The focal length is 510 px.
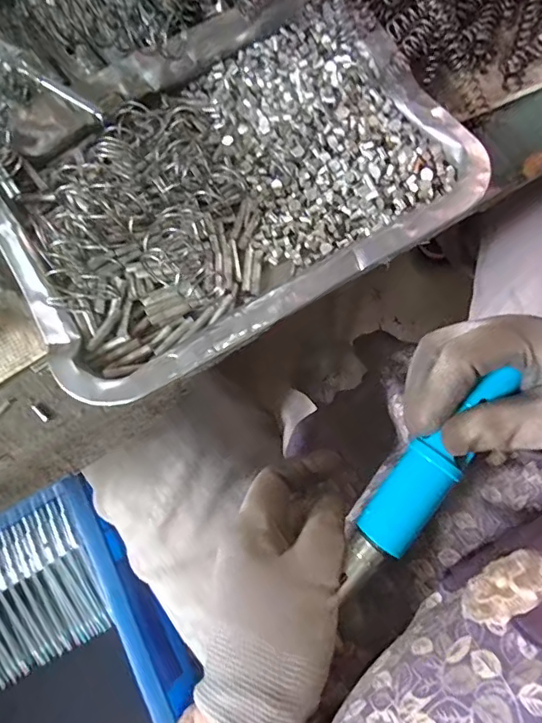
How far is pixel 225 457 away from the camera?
39.6cm

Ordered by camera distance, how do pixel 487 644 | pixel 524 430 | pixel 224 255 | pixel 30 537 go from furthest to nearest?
pixel 30 537 → pixel 224 255 → pixel 524 430 → pixel 487 644

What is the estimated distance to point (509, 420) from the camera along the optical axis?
25.2 cm

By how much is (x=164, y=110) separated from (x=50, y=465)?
229mm

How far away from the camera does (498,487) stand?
30.8 centimetres

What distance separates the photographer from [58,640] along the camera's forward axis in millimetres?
504

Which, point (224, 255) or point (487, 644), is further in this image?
point (224, 255)

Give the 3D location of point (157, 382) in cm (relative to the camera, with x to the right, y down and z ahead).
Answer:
(-5.5, 1.0, 25.0)

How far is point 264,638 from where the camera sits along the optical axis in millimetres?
242

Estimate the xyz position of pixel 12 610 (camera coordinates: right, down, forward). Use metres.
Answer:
(-0.249, 0.239, 0.502)

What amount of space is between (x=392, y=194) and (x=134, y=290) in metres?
0.153

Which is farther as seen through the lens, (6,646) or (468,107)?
(6,646)

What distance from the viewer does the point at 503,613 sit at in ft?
0.703

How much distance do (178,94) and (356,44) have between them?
0.113 meters

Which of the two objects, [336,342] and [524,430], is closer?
[524,430]

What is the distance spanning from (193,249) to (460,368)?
0.515ft

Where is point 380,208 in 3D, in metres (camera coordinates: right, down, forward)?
(0.062, -0.086, 0.282)

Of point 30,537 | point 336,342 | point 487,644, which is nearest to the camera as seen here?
point 487,644

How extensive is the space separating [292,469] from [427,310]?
65.7 centimetres

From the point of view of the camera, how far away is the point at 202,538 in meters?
0.378

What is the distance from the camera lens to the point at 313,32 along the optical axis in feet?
1.017

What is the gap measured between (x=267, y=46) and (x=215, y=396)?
255 millimetres

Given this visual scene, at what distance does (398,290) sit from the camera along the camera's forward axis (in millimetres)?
888
